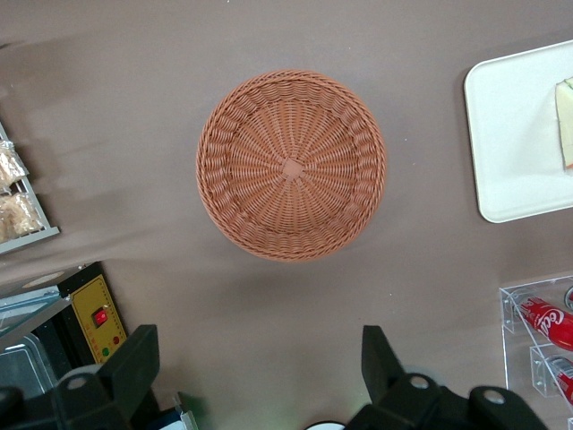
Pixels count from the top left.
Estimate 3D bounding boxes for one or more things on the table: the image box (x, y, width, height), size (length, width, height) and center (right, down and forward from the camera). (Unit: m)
- round wicker basket: [197, 70, 189, 191], [0.280, 0.279, 0.057], [0.005, -0.074, 0.558] m

